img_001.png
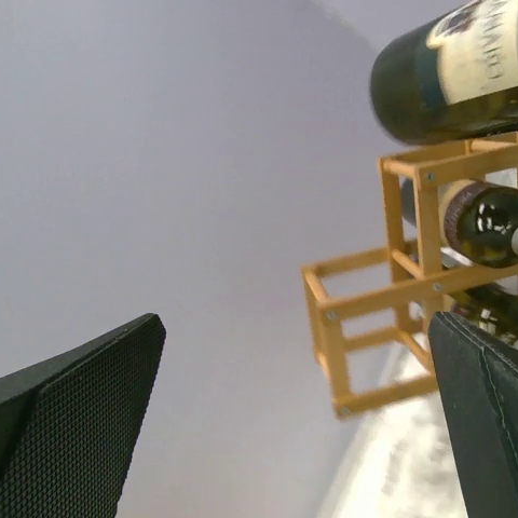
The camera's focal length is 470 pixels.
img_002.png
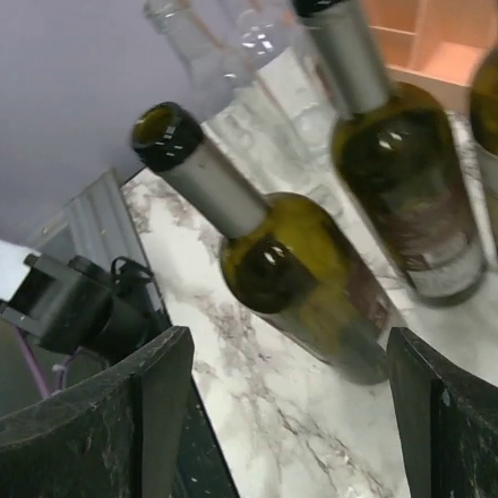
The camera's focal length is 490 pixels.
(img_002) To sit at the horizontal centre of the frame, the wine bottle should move left.
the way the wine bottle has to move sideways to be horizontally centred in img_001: left.
